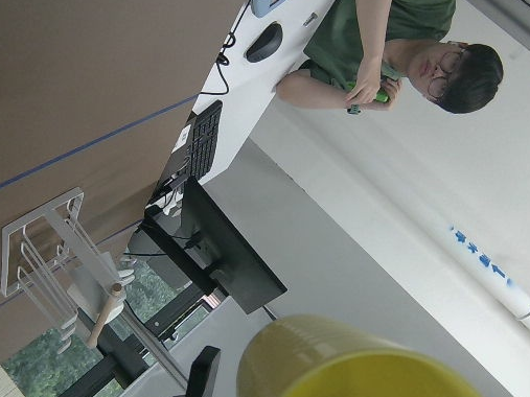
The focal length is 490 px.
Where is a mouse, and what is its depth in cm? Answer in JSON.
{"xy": [268, 41], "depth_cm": 111.3}
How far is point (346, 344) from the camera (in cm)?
21.2
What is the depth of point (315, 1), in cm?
120.6
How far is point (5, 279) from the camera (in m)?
0.793
